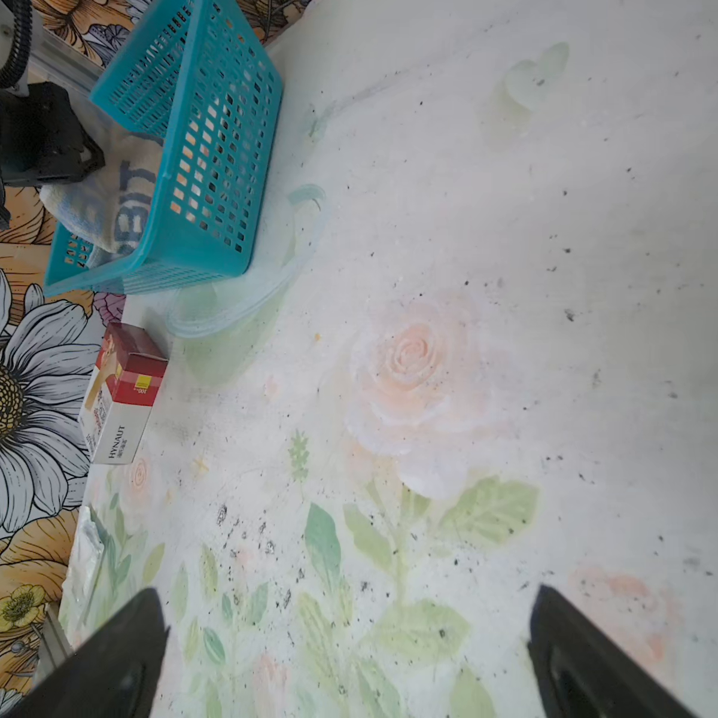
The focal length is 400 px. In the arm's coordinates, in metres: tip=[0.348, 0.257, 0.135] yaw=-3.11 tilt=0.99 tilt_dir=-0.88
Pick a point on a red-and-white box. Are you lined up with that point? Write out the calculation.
Red-and-white box: pixel (127, 375)
Going straight down, the gripper lands at: (527, 553)
Gap right in the picture ≈ -0.400 m
Gap up in the picture ≈ 0.146 m
Picture right, in the arm's axes = (cos(yaw), sin(yaw)) = (cos(-3.11), sin(-3.11)) = (-1.000, -0.032)
Picture up, in the arm's axes = (-sin(yaw), cos(yaw)) = (0.032, -1.000)
Move = gap right × picture right + gap up × picture up = -0.400 × (-1.000, -0.032) + 0.146 × (0.032, -1.000) = (0.405, -0.133) m
Target = tip + move = (0.348, 0.257) + (0.405, -0.133) = (0.753, 0.124) m
Distance to move = √(0.405² + (-0.133)²) = 0.426 m
Lined up (within 0.02 m)? 0.426 ≥ 0.02, so no
